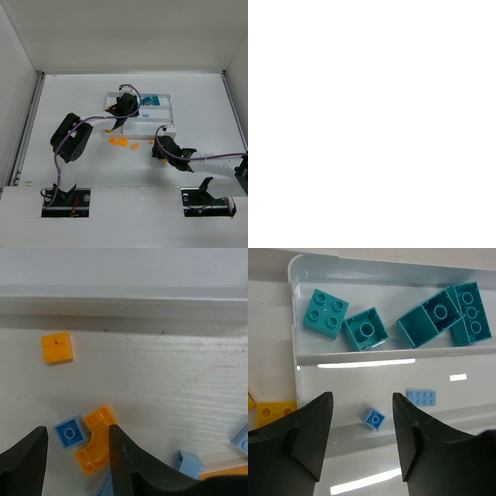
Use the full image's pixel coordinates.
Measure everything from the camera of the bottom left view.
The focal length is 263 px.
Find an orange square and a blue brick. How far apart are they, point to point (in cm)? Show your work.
Orange square: at (57, 347), depth ≈ 15.5 cm
Blue brick: at (69, 434), depth ≈ 16.0 cm
Difference across the image ≈ 5.2 cm
Depth difference = 16.0 - 15.5 = 0.5 cm
Straight-line distance = √(difference across the image² + depth difference²) = √(5.2² + 0.5²) = 5.2 cm
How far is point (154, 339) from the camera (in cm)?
15.1
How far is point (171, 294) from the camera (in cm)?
14.5
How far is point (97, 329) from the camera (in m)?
0.157
